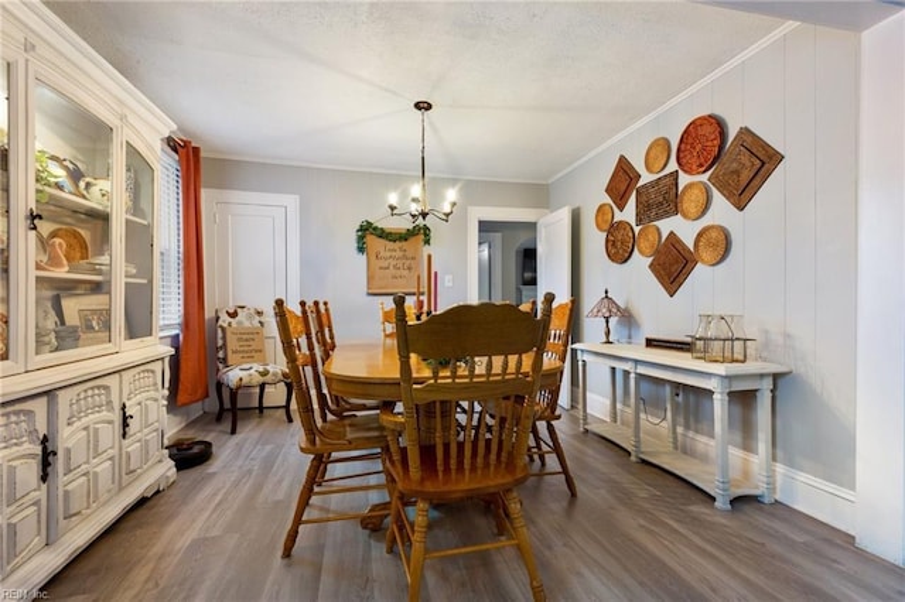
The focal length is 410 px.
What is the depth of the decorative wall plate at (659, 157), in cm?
295.3
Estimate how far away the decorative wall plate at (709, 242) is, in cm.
251.8
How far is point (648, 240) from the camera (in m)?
3.07
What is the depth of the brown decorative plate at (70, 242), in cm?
181.1
